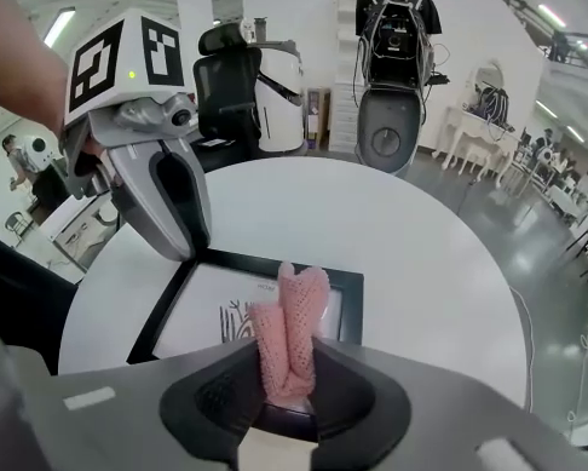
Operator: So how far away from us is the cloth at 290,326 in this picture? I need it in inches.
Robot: About 3.2 inches
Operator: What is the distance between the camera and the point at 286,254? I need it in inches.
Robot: About 7.0 inches
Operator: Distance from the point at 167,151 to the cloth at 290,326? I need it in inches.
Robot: About 6.5 inches
